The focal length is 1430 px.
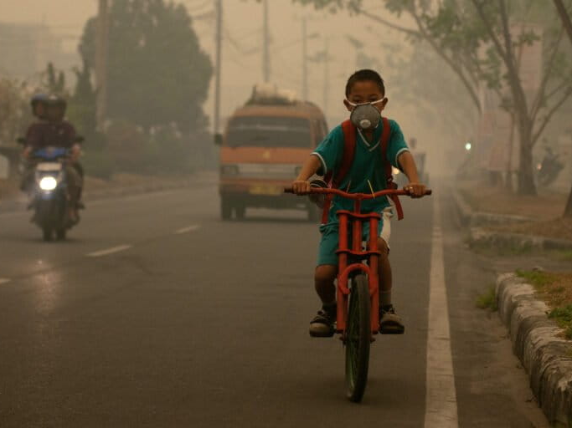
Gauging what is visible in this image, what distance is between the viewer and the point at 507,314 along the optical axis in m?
11.0

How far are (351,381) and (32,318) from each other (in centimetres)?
400

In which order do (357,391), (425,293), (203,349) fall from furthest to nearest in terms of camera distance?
(425,293) → (203,349) → (357,391)

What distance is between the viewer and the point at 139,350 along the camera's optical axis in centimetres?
942

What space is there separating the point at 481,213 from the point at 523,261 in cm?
760

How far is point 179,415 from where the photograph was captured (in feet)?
23.6

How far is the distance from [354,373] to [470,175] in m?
64.9

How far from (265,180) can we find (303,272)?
10973 mm

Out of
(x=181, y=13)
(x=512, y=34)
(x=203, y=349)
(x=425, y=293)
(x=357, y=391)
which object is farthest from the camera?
(x=181, y=13)

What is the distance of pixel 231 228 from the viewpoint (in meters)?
23.6

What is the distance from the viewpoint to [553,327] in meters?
8.88

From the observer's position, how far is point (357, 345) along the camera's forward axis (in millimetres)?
7607

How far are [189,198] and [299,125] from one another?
421 inches

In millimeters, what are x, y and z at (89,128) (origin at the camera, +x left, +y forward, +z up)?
(6051, 44108, 2639)

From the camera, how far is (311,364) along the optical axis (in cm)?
901

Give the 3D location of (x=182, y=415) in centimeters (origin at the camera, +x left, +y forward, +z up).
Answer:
(52, 718, -101)

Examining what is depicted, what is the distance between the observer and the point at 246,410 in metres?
7.40

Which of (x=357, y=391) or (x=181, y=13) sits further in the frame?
(x=181, y=13)

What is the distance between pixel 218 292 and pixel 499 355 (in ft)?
13.6

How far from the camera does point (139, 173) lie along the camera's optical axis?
52603 mm

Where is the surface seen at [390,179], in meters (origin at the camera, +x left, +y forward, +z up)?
(-0.60, 8.25, 0.20)

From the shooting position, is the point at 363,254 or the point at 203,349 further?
the point at 203,349
